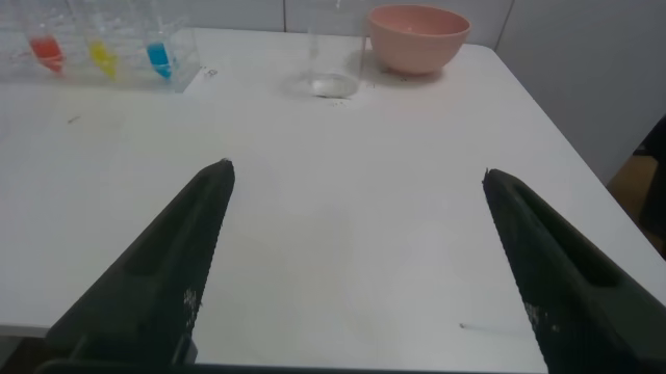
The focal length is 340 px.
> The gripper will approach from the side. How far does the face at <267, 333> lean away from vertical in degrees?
90
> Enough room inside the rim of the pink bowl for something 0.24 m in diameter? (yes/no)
No.
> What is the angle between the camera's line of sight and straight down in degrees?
48
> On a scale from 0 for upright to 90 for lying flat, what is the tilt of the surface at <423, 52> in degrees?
20
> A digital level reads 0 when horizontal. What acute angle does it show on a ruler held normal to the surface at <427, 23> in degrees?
17
